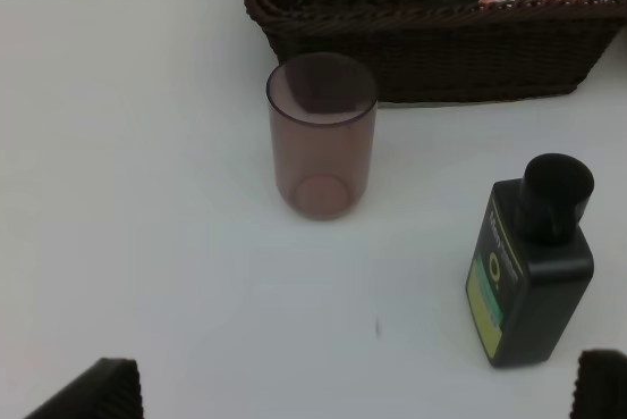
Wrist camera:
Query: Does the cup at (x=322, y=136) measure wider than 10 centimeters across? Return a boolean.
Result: False
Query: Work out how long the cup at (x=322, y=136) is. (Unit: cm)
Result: Best guess, 10.9 centimeters.
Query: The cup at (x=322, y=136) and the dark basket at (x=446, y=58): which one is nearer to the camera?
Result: The cup.
